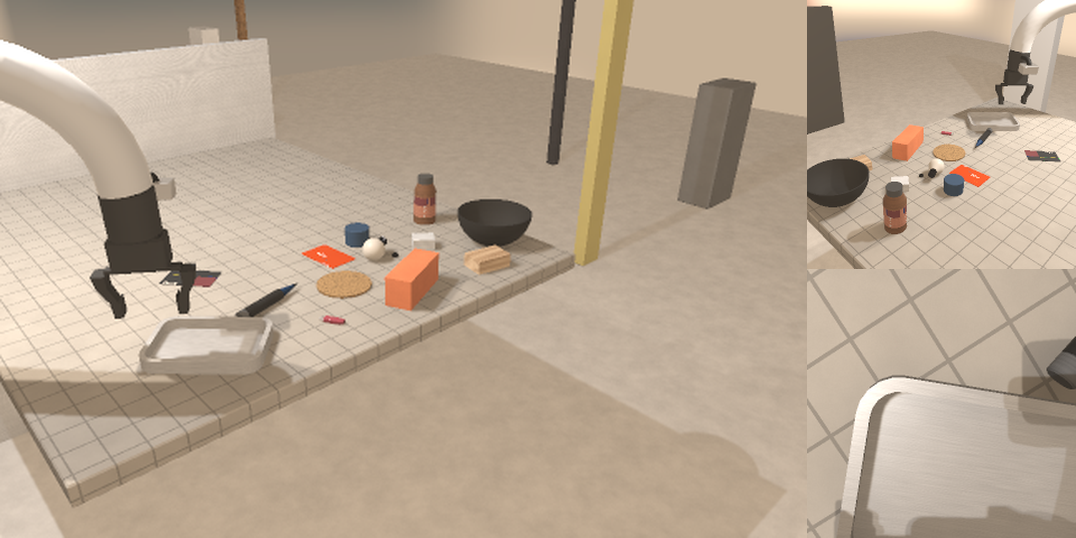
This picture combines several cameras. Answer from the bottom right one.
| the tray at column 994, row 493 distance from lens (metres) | 0.201 |
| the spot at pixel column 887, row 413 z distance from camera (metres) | 0.185 |
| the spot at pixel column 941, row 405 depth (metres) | 0.189 |
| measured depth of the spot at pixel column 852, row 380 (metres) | 0.183 |
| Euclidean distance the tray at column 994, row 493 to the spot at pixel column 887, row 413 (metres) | 0.076 |
